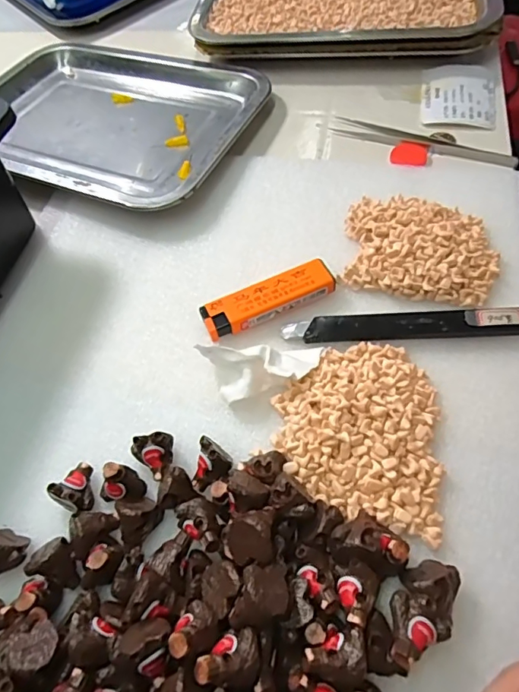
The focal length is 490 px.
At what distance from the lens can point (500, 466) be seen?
9.65 inches

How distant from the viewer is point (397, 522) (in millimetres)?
230

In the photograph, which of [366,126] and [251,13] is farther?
[251,13]

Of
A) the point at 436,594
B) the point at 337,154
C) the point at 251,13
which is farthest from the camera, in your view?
the point at 251,13

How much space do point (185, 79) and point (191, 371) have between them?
11.42 inches

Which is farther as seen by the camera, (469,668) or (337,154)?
(337,154)

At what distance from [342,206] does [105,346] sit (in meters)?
0.184

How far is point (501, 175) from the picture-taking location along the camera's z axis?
34.2 cm

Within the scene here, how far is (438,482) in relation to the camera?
0.777ft

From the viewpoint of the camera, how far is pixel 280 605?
0.617 feet

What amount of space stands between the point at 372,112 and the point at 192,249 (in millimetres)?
191

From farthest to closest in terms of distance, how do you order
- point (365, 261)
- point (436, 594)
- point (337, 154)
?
1. point (337, 154)
2. point (365, 261)
3. point (436, 594)

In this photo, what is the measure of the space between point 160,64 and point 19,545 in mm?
404

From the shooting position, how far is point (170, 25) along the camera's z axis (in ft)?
1.641

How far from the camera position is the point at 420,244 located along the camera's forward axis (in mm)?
296

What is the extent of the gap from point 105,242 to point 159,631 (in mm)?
241

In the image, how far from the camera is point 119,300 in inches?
12.10

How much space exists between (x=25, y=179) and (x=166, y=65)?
0.175 m

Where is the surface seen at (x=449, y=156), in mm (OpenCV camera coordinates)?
(138, -139, 357)

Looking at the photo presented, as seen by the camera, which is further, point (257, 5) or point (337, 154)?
point (257, 5)

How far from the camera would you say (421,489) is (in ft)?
0.768

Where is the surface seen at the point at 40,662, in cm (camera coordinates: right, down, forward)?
(-8.3, 11.9, 18.9)

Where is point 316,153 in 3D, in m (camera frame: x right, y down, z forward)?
(0.044, -0.149, 0.372)
